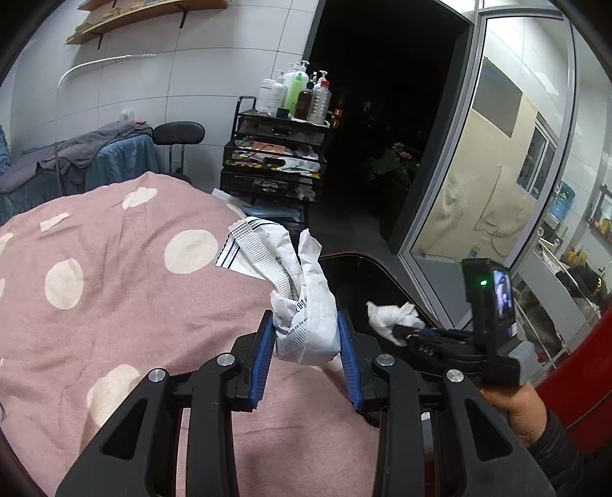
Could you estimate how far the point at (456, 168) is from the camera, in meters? 1.297 m
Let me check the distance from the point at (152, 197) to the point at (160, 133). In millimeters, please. 1039 mm
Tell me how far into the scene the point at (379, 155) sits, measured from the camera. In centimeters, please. 251.3 cm
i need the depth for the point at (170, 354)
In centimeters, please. 14.5 cm
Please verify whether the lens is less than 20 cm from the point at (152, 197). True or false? false
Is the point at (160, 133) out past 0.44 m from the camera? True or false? true
